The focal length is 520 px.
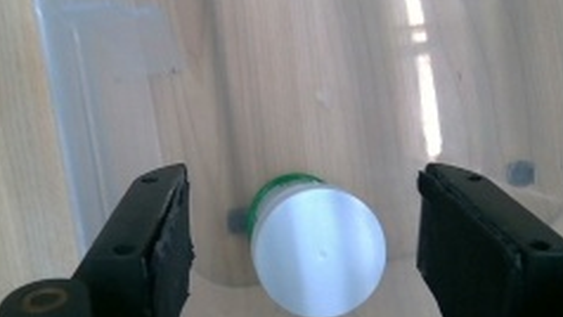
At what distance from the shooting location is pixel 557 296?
7.3cm

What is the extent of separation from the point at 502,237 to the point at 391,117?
141mm

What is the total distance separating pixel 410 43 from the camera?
0.214 meters

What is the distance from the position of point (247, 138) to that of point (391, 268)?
0.082m

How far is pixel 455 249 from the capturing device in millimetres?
91

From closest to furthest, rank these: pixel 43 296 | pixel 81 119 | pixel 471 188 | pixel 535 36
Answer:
1. pixel 43 296
2. pixel 471 188
3. pixel 81 119
4. pixel 535 36

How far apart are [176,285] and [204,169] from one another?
4.73 inches

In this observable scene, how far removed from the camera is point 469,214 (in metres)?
0.086

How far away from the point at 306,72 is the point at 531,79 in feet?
0.316

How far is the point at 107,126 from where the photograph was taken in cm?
20.2

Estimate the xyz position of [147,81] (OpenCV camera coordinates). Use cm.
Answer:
(-5.3, -3.0, 20.2)

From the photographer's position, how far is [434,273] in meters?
0.101

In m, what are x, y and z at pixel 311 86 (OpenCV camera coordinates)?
(0.012, -0.029, 0.210)

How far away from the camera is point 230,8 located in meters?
0.204

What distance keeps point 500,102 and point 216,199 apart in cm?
12.6

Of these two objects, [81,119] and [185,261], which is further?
[81,119]

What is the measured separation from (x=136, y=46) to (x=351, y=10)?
0.286ft

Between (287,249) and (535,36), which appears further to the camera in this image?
(535,36)

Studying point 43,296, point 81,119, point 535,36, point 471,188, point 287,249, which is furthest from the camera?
point 535,36

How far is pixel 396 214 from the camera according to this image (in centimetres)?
21.7

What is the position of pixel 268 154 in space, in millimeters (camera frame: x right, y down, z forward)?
(-5, -1, 209)

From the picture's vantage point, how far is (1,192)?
19.8cm
